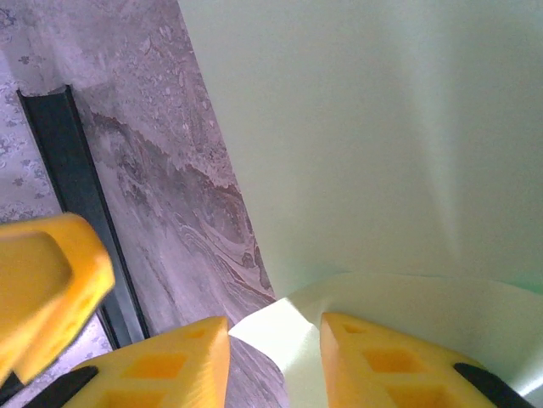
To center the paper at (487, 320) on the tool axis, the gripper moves four centimetres right and three centimetres up.
